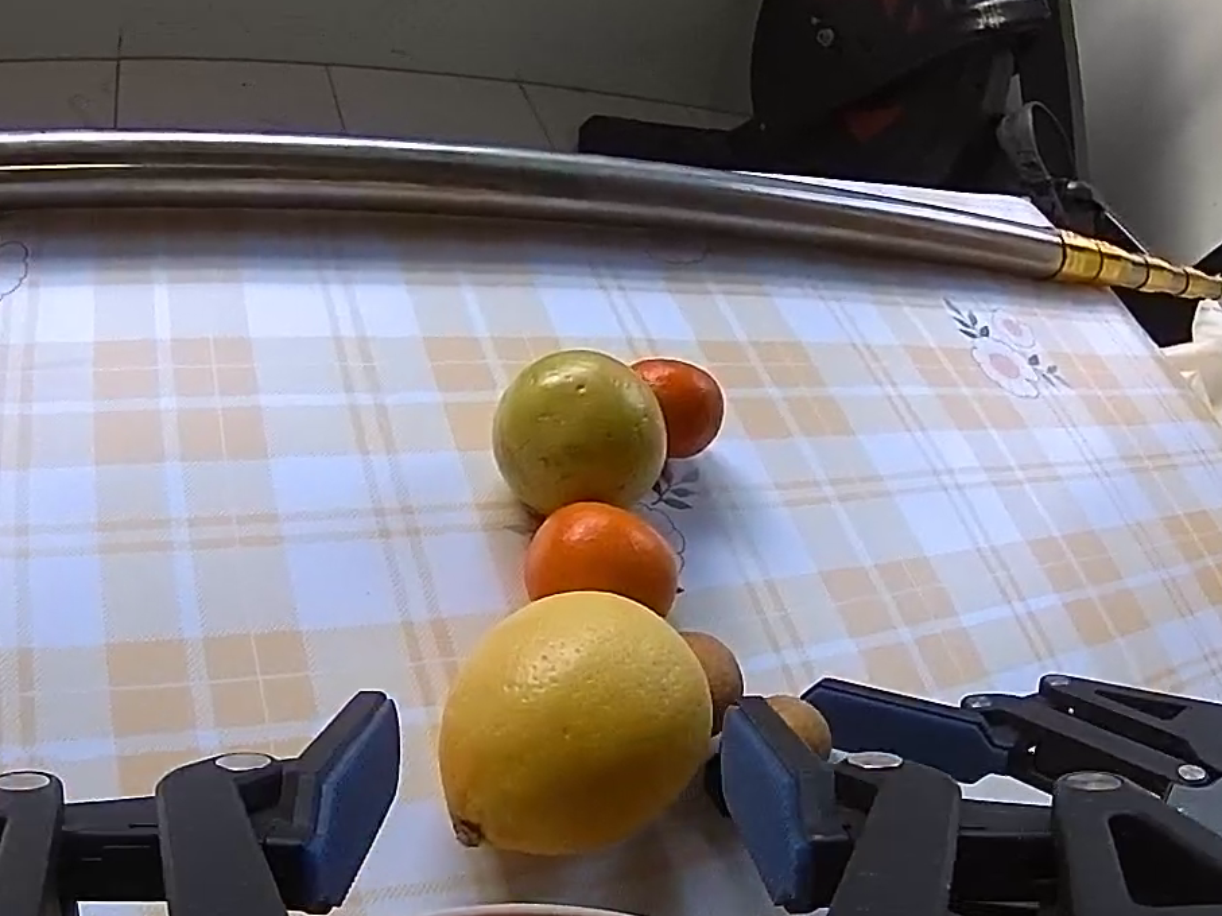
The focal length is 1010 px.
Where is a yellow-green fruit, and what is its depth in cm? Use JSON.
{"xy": [577, 713], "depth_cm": 19.6}
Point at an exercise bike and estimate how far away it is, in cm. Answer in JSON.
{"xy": [914, 33], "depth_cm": 107.9}
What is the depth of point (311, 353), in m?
0.30
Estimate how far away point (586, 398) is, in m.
0.26
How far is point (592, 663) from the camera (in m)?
0.20
